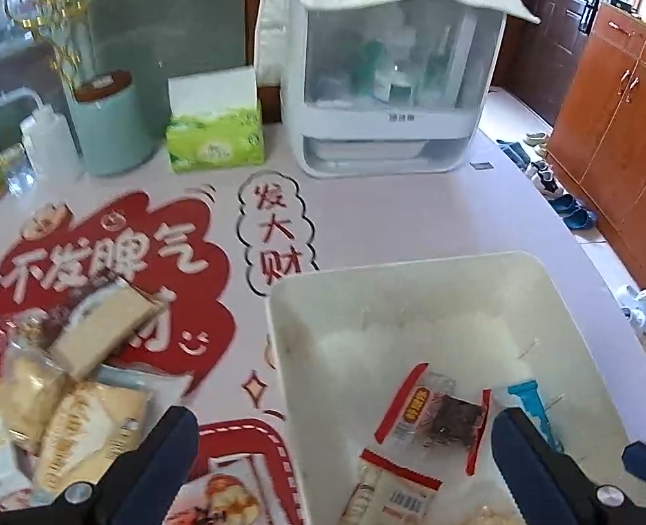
Is the point at column 599, row 346 or the point at column 483, row 509 the nearer one?
Answer:
The point at column 483, row 509
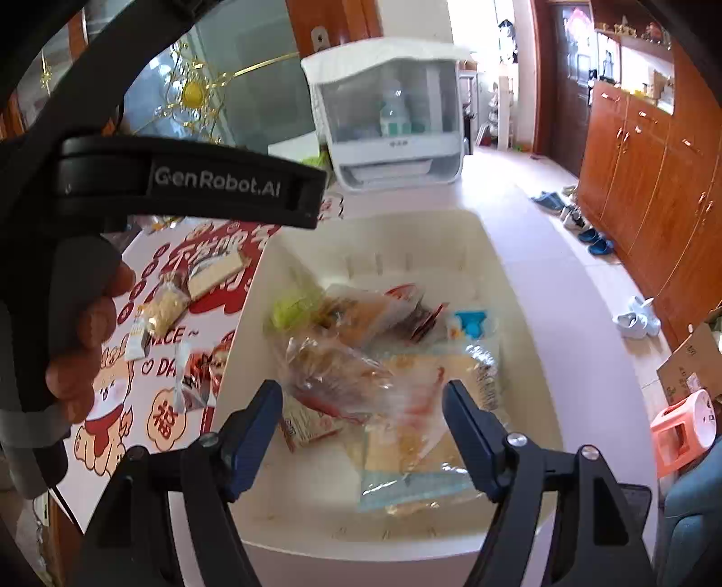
Is the point at column 441, row 520 or the point at column 458, row 104 the nearer one?
Answer:
The point at column 441, row 520
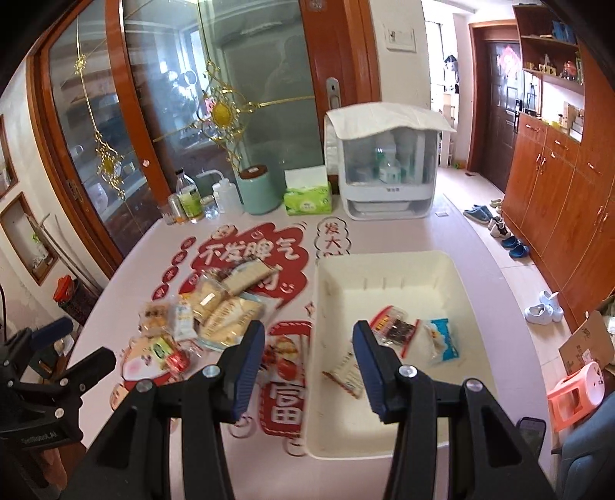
Is the point at column 150, row 374 or the point at column 334, row 464 the nearer one?
Answer:
The point at column 334, row 464
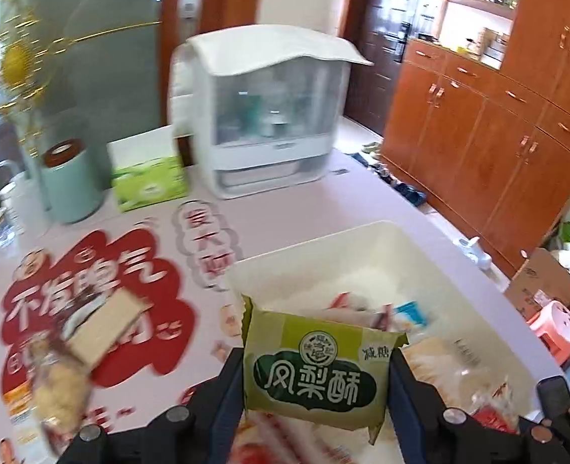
Is the point at column 537, row 263 or the point at column 482, row 168 the nearer one?
Answer:
The point at column 537, row 263
